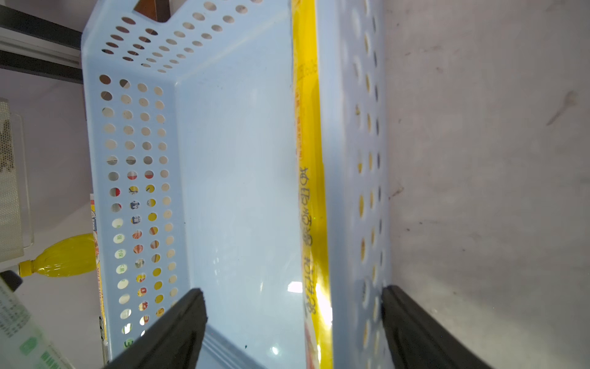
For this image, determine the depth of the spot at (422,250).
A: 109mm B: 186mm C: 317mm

A

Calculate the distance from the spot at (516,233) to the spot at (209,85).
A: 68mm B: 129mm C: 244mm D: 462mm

C

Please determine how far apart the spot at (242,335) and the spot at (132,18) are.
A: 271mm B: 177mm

A

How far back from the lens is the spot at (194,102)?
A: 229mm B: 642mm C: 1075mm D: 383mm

A

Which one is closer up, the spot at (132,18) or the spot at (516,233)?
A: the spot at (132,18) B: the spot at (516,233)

B

